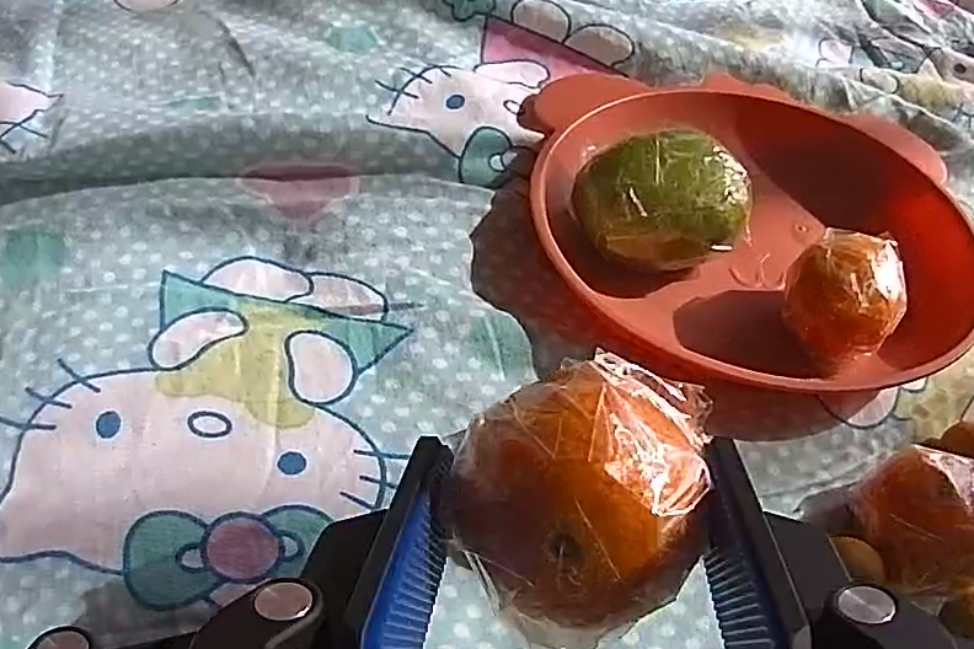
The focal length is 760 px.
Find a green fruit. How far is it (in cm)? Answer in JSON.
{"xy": [661, 199], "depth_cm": 22.1}
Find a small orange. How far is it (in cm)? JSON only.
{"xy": [845, 296], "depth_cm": 20.7}
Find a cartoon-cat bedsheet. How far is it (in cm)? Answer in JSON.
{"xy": [80, 232], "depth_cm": 18.9}
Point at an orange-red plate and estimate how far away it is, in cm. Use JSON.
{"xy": [879, 194], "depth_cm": 27.1}
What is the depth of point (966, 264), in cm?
23.7
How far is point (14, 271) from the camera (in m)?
0.18
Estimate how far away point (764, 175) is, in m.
0.28
